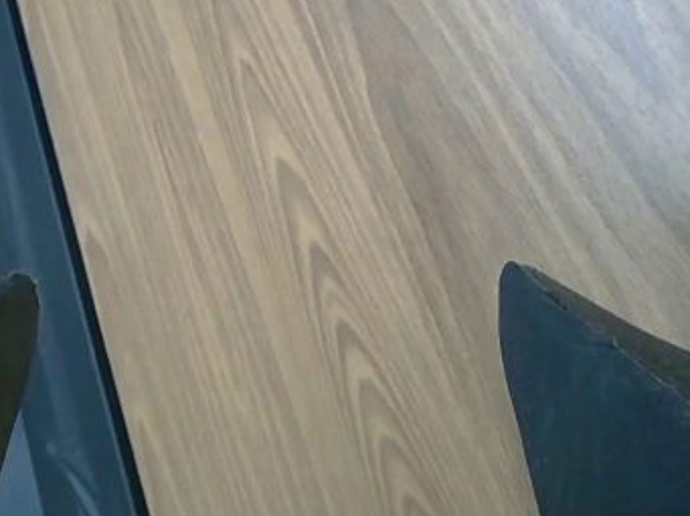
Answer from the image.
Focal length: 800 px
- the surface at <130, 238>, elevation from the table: 0.0 cm
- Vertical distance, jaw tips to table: 9.7 cm
